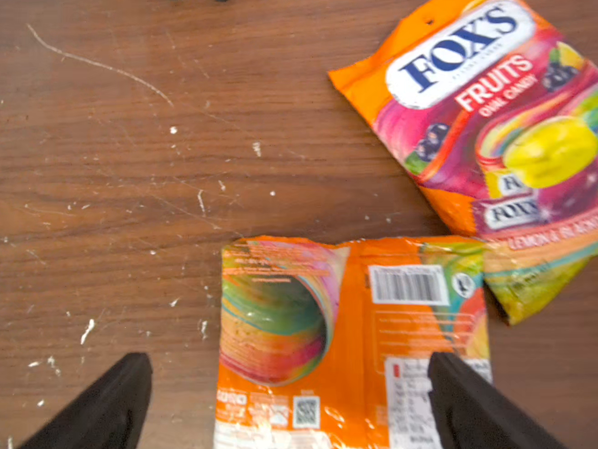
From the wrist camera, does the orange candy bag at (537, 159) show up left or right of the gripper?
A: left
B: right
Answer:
B
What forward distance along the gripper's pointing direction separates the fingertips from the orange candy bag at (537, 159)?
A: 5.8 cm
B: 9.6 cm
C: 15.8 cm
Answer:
B
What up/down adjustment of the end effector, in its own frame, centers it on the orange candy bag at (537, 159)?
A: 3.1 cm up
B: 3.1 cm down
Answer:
A
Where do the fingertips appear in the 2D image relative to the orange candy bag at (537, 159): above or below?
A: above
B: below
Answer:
B
